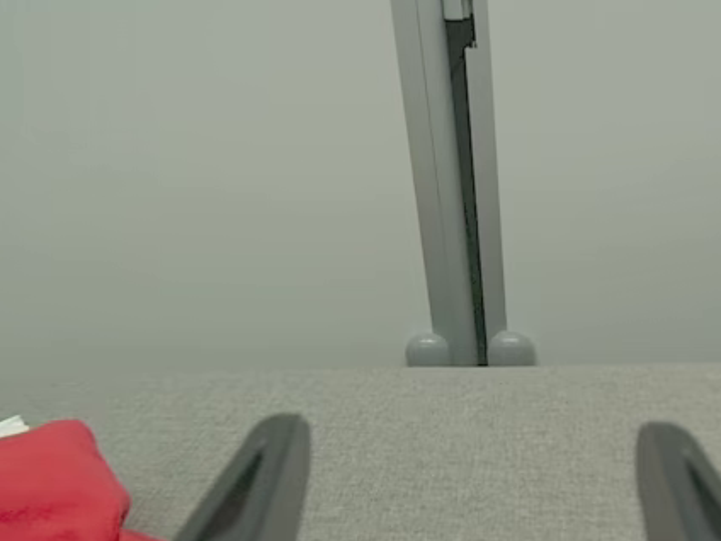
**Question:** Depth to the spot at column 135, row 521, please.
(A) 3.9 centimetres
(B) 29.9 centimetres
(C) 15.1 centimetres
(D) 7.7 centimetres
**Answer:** B

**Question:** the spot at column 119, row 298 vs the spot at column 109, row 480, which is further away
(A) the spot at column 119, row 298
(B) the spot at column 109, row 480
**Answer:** A

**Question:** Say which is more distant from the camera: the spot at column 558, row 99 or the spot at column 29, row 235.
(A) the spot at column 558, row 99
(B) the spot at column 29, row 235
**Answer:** B

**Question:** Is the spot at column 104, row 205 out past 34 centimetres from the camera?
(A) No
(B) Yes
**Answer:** B

